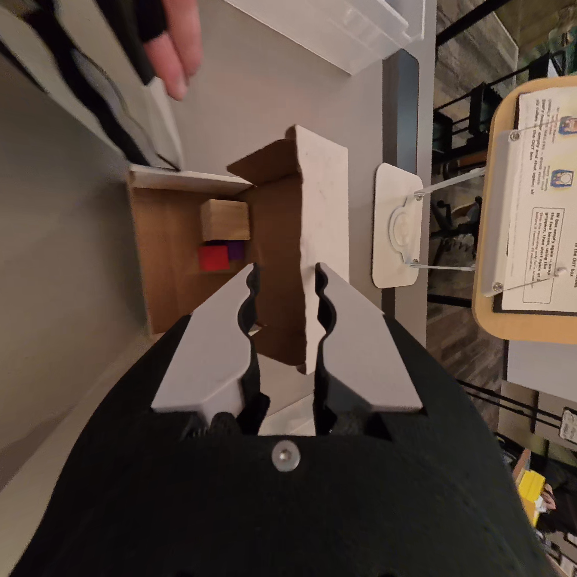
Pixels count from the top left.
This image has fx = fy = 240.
the surface at [162, 303] depth (cm) ... 25
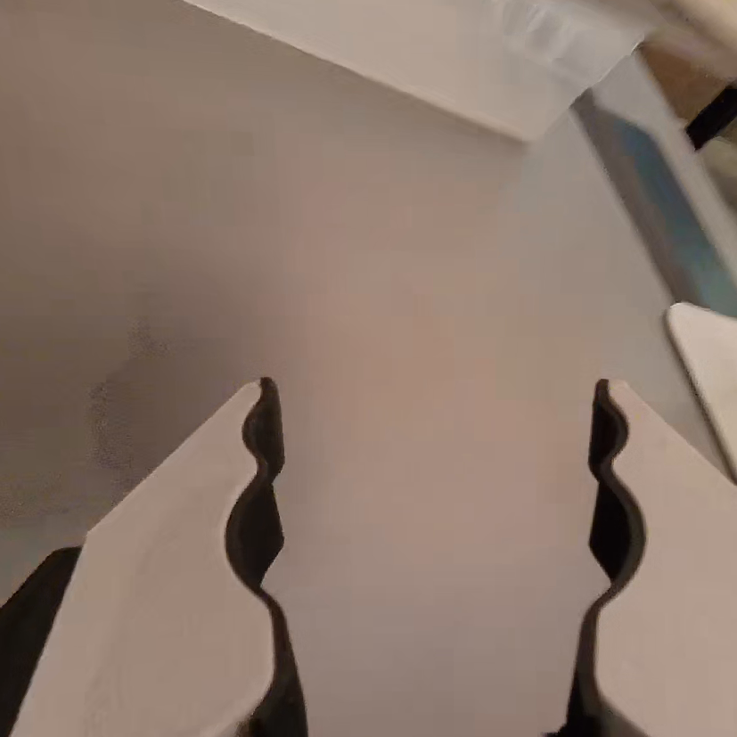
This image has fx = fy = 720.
the surface at [239, 284] depth (cm) ... 27
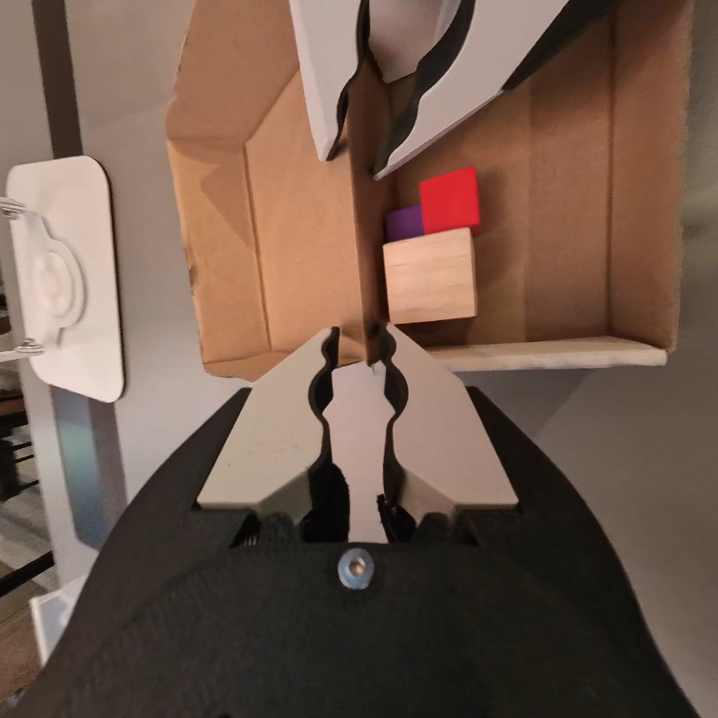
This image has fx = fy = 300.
the surface at [558, 154] depth (cm) ... 14
